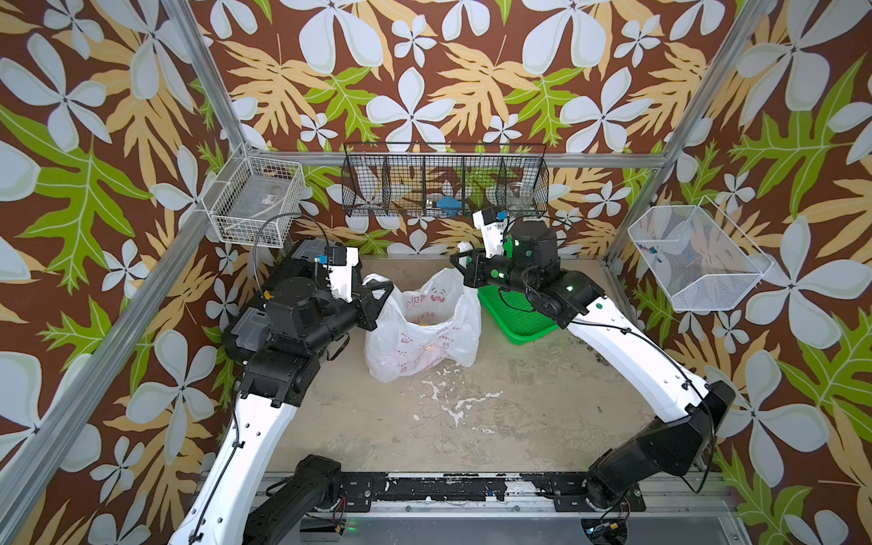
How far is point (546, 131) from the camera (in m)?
0.909
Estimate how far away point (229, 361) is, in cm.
89.3
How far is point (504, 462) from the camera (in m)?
0.804
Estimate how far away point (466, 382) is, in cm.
93.0
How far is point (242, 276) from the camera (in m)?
0.961
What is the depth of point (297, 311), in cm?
45.0
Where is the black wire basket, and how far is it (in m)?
(410, 180), 0.998 m
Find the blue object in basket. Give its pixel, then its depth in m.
(450, 206), 0.959 m
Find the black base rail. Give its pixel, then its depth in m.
(568, 493), 0.753 m
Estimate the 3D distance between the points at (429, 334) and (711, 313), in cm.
68.8
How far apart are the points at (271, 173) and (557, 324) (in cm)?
87.9
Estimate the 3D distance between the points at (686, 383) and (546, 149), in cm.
70.2
